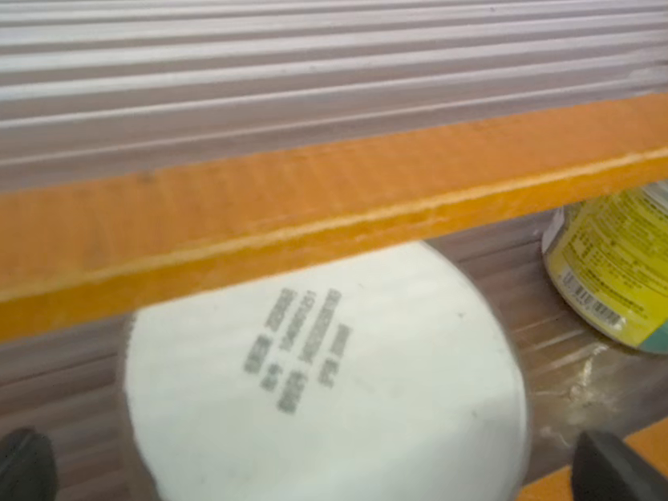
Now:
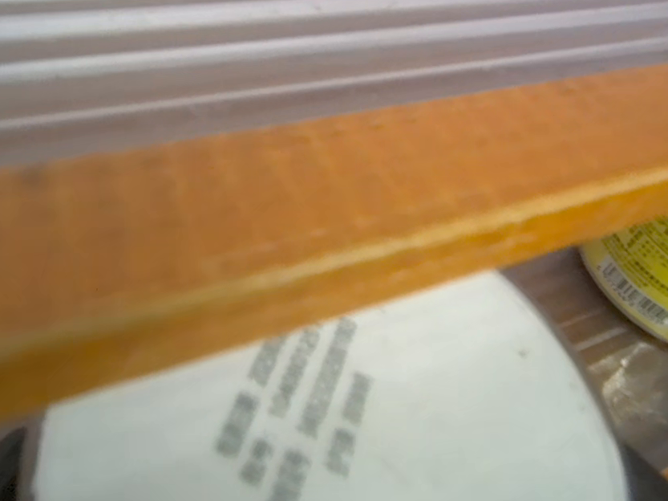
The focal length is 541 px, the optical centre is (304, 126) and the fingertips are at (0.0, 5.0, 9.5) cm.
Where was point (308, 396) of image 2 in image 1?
[306, 338]
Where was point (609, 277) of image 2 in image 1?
[569, 284]
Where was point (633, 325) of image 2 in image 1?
[590, 327]
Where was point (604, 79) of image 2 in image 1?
[507, 119]
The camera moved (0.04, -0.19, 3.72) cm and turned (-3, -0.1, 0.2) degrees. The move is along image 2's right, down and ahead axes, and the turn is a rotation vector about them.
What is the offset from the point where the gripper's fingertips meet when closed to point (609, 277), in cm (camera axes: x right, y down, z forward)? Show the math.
Match in image 1: (569, 284)
Lens distortion: small
Without the rotation = (569, 284) rotated by (3, 0.1, -0.2) degrees = (567, 253)
Parallax in x = 567 - 609 = -42 px
Pixels from centre = 567 - 304 = 263 px
Depth = (focal length × move right - pixels from centre × move ahead) / parallax = (541 × 0.04 - 263 × 3.72) / (-42) = (21.64 - 978.36) / (-42) = -956.72 / (-42) = 22.8 cm
Right of the camera ≈ 12.9 cm
Down from the camera ≈ 5.9 cm
Offset = (right, down, depth) - fingertips = (12.9, 5.9, 22.8) - (0.0, 5.0, 9.5) = (12.9, 0.9, 13.3) cm
Between the fingers? no
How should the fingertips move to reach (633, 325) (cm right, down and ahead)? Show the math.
Match in image 1: (590, 327)
Lens distortion: small
Without the rotation = (590, 327) rotated by (3, 0.1, -0.2) degrees = (587, 295)
Parallax in x = 587 - 633 = -46 px
Pixels from centre = 587 - 304 = 283 px
Depth = (focal length × move right - pixels from centre × move ahead) / parallax = (541 × 0.04 - 283 × 3.72) / (-46) = (21.64 - 1052.76) / (-46) = -1031.12 / (-46) = 22.4 cm
Right of the camera ≈ 13.6 cm
Down from the camera ≈ 7.6 cm
Offset = (right, down, depth) - fingertips = (13.6, 7.6, 22.4) - (0.0, 5.0, 9.5) = (13.6, 2.6, 12.9) cm
Between the fingers? no
